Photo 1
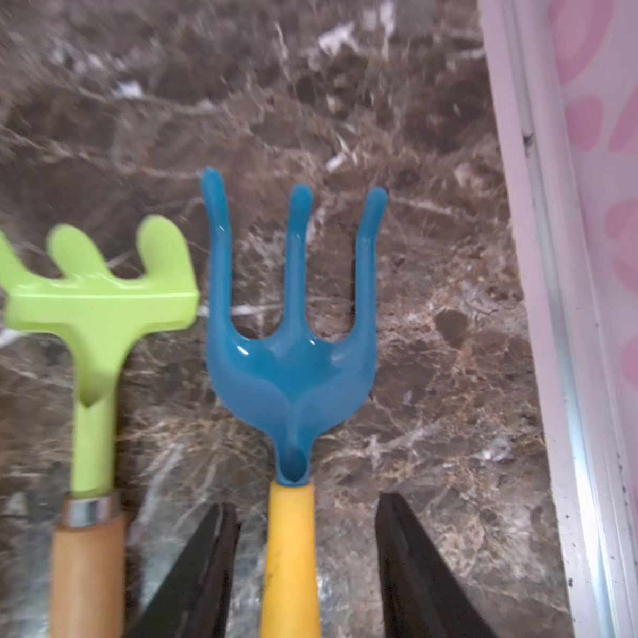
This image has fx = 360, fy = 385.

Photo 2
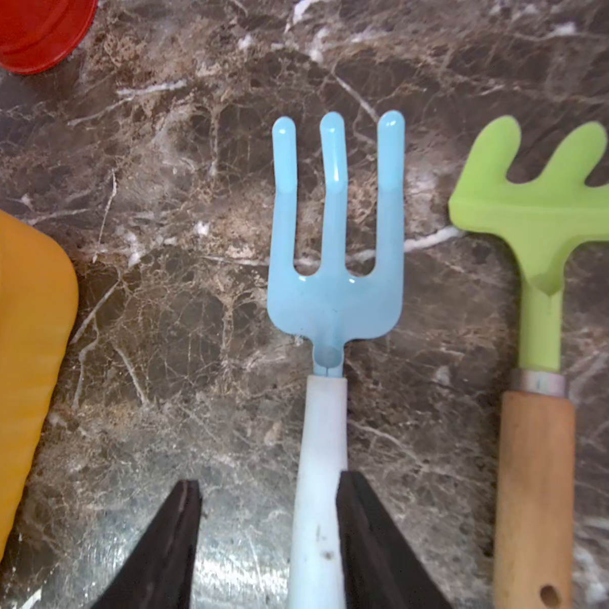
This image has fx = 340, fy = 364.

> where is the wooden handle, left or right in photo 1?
left
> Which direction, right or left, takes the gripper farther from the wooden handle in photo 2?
left
